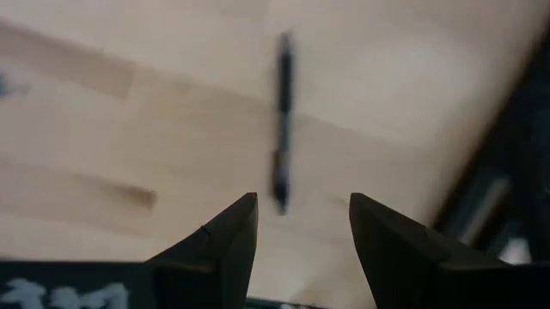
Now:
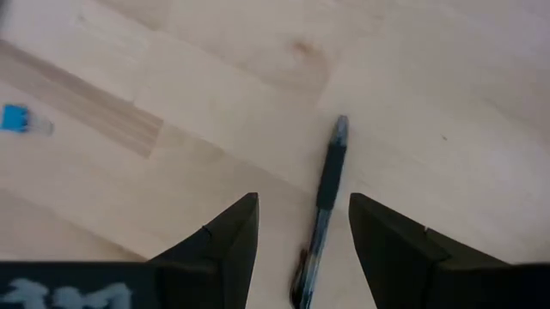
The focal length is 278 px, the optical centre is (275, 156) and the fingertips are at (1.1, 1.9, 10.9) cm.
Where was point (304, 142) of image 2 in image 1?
[258, 60]
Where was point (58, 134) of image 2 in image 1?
[38, 94]
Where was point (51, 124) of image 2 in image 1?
[26, 86]
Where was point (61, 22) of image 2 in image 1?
out of view
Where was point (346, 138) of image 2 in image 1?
[292, 50]
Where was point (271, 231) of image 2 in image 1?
[245, 143]
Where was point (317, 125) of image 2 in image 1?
[266, 44]
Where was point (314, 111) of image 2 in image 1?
[261, 32]
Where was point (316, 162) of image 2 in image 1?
[271, 76]
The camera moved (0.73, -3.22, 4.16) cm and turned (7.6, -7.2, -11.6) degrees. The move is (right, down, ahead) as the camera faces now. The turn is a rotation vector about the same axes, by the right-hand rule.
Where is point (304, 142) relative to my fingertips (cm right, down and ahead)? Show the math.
In image 1: (258, 60)
Lens distortion: small
Corrected for the turn = (258, 60) rotated by (-7.6, 7.2, 11.6) degrees = (308, 101)
Shift in y = 101 − 142 = -41 px
Pixels from centre = 101 − 156 = -55 px
Depth = (focal length × move down − pixels from centre × move ahead) ÷ shift = (278 × (-3.22) − (-55) × 4.16) ÷ (-41) = (-895.16 − (-228.8)) ÷ (-41) = -666.36 ÷ (-41) = 16.3 cm
Right of the camera = (x − centre x) × depth ÷ focal length = (304 − 275) × 16.3 ÷ 278 = 1.7 cm
Down from the camera = (y − centre y) × depth ÷ focal length = (142 − 156) × 16.3 ÷ 278 = -0.8 cm
From the fingertips = (right, down, depth) − fingertips = (1.7, -0.8, 16.3) − (1.1, 1.9, 10.9) = (0.6, -2.7, 5.4) cm
Between the fingers? no
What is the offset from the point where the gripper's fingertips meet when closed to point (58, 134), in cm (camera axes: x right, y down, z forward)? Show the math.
In image 1: (38, 94)
Lens distortion: small
Corrected for the turn = (38, 94) rotated by (-7.6, 7.2, 11.6) degrees = (109, 98)
Shift in x = 109 − 58 = 51 px
Pixels from centre = 109 − 275 = -166 px
Depth = (focal length × move right − pixels from centre × move ahead) ÷ shift = (278 × 0.73 − (-166) × 4.16) ÷ 51 = (202.94 − (-690.56)) ÷ 51 = 893.5 ÷ 51 = 17.5 cm
Right of the camera ≈ -13.9 cm
Down from the camera ≈ -1.4 cm
From the fingertips = (right, down, depth) − fingertips = (-13.9, -1.4, 17.5) − (1.1, 1.9, 10.9) = (-15.0, -3.3, 6.6) cm
Between the fingers? no
